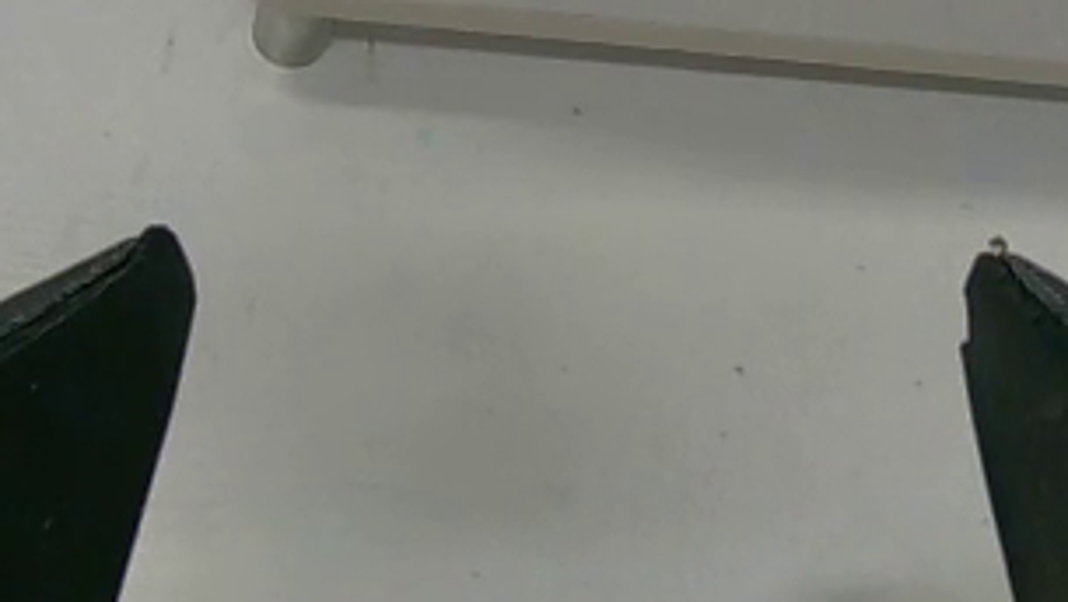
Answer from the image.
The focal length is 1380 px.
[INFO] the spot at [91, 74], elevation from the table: 0cm.
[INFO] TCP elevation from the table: 27cm.
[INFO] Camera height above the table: 41cm.
